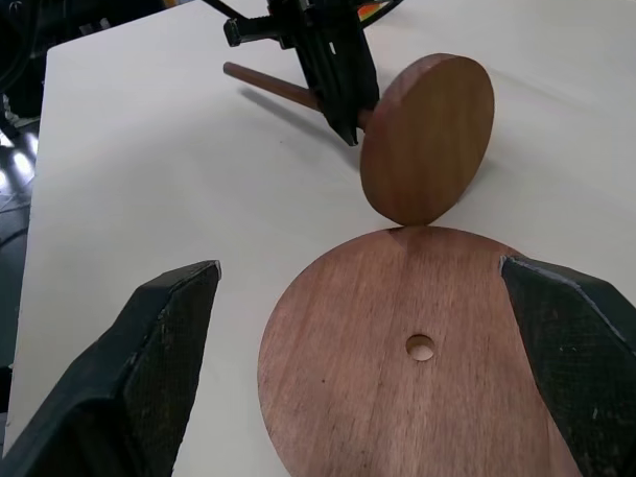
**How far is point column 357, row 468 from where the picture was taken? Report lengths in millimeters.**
146 millimetres.

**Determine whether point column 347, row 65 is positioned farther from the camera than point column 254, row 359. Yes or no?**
Yes.

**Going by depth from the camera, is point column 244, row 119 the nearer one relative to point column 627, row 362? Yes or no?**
No.

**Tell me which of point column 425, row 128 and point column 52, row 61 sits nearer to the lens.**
Point column 425, row 128.

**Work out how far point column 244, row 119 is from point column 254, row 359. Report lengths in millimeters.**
219 millimetres.

